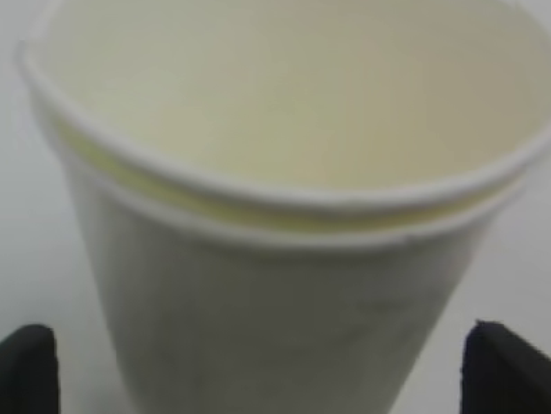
depth of pixel (15, 273):
0.171 metres.
pixel (532, 198) camera range:
0.215 metres.
depth of pixel (512, 299):
0.182 metres.
closest between pixel (32, 312) and pixel (134, 399):
Pixel (134, 399).
dist pixel (134, 399) to pixel (32, 312):
0.046 metres.
